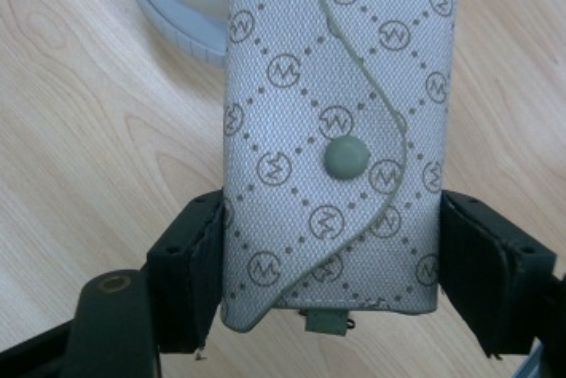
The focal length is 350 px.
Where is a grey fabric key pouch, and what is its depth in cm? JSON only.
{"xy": [340, 63], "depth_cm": 8.3}
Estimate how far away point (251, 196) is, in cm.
8.5
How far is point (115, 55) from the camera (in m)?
0.204
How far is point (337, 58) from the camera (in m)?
0.083
